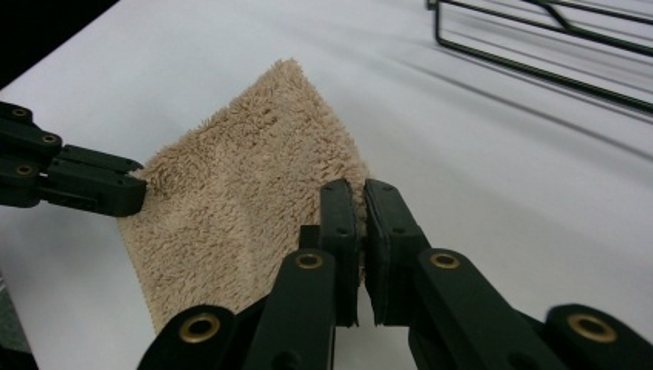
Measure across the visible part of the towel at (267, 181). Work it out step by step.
True size ≈ 12.6 cm
Edge pixels: (139, 279), (341, 125)
Size in the image = √((341 − 139)² + (279 − 125)²) = 254 px
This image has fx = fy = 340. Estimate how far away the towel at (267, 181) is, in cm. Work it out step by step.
Distance from the camera = focal length × true size ÷ size in the image = 340 × 12.6 ÷ 254 = 16.9 cm
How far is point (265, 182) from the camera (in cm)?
16.1
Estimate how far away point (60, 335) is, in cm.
19.6
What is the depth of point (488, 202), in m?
0.17
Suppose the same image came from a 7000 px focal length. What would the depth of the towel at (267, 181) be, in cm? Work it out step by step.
Distance from the camera = focal length × true size ÷ size in the image = 7000 × 12.6 ÷ 254 = 347.2 cm
